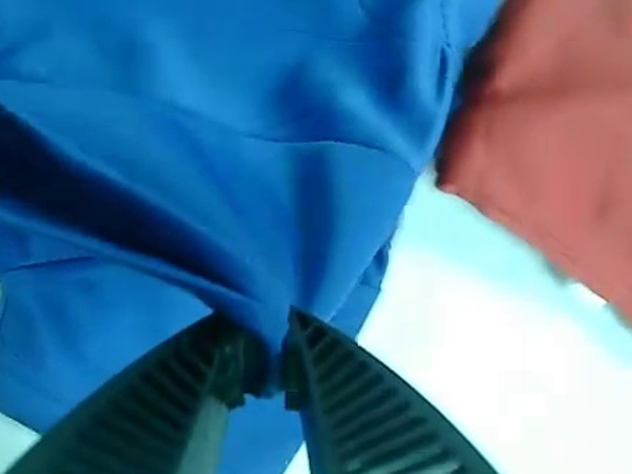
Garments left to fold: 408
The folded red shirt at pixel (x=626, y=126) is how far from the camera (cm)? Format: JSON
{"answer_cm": 22.2}
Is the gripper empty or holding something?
Holding something
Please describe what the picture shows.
The picture shows a dark, ridged gripper pinching a piece of blue fabric above a white surface, with a reddish fabric item lying at the right.
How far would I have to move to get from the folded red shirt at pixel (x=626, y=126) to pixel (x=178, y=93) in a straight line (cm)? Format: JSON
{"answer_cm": 14.8}
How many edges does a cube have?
A cube has twelve edges.
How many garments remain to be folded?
408 garments
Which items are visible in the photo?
Blue fabric, red fabric, gripper fingers, white surface
